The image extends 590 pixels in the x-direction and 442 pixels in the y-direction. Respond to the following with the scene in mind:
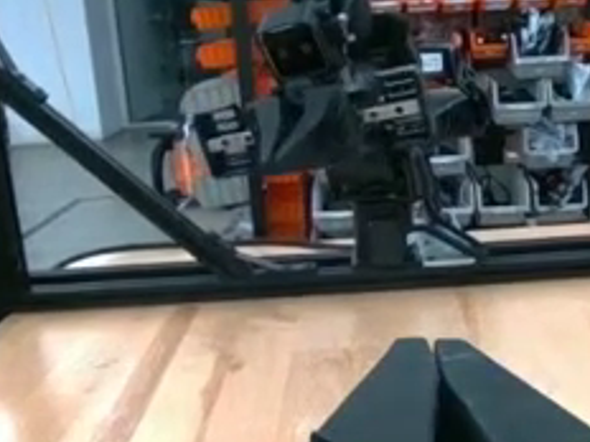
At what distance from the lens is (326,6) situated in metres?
0.614

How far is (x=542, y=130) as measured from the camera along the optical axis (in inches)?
87.34

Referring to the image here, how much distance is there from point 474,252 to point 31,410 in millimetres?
412

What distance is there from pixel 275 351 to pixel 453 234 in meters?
0.244

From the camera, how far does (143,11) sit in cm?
509.8

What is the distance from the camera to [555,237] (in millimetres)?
814

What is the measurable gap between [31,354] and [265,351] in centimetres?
19.6

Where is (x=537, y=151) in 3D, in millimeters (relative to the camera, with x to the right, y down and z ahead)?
(666, -191, 2217)

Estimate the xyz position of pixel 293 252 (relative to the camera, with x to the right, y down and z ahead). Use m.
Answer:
(0.000, 0.033, 0.836)

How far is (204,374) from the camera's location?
0.611 meters

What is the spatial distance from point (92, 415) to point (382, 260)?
312 mm

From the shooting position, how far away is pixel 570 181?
2271 millimetres

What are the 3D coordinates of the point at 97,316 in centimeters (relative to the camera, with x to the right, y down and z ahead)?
(-17.9, 8.7, 76.2)

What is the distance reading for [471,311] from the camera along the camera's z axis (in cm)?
68.7

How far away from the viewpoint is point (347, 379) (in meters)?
0.583

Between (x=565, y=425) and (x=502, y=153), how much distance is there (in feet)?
7.521

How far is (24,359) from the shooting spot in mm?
673

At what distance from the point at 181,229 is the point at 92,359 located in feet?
0.512
